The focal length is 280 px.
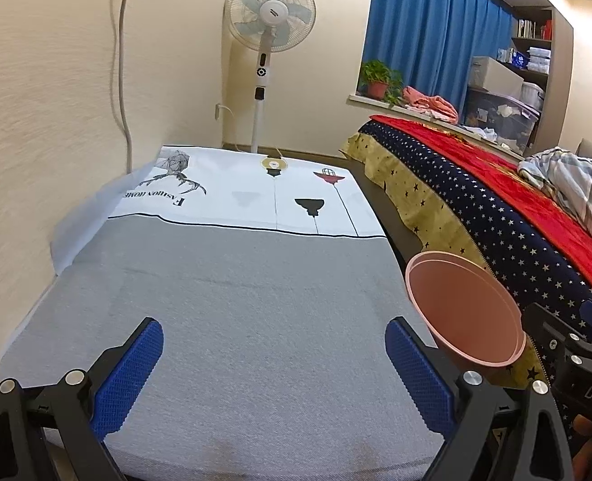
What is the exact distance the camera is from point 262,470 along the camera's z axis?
6.05 inches

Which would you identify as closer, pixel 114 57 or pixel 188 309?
pixel 188 309

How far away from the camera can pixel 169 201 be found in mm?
450

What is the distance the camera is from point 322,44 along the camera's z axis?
1340 mm

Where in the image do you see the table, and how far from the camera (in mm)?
(239, 330), 268 mm

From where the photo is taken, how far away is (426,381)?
7.4cm

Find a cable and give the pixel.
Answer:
(121, 58)

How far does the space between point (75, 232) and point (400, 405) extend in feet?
1.46

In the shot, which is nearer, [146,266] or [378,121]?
[146,266]

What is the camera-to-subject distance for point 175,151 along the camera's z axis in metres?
0.62

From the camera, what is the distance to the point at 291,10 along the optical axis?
0.99m

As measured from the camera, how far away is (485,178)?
526mm

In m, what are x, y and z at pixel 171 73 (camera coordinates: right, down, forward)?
(-0.312, -0.435, 0.574)

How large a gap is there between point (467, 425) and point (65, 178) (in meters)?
0.42

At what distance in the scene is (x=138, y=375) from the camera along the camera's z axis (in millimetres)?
77

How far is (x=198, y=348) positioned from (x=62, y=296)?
0.598 ft

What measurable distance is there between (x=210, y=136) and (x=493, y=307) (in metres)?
1.31

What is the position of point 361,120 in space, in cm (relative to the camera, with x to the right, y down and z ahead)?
(43.0, -76.8, 165.1)

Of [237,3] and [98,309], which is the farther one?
[237,3]
